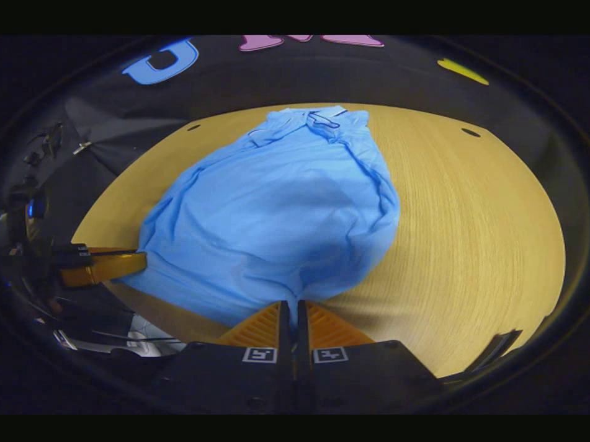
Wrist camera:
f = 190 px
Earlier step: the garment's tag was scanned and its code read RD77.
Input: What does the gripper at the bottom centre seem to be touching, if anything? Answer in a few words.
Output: The edge of the blue fabric
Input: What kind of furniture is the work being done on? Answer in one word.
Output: Table
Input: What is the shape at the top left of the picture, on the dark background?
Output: It is a blue letter-like cutout with a pale edge.
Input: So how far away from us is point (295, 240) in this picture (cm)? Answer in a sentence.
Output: Point (295, 240) sits 18.7 centimetres from the camera.
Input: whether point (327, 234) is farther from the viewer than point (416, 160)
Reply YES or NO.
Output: NO
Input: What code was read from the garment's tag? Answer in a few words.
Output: The code was RD77
